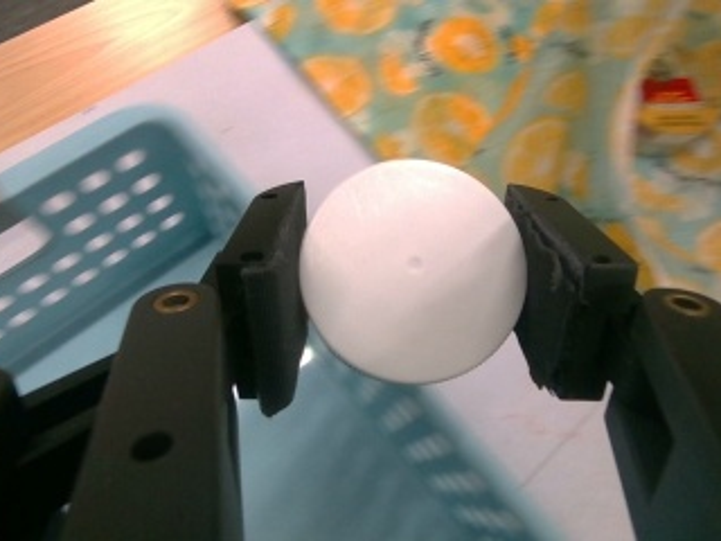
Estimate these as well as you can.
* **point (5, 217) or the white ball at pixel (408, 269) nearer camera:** white ball at pixel (408, 269)
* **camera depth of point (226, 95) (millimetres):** 290
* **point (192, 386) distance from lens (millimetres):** 55
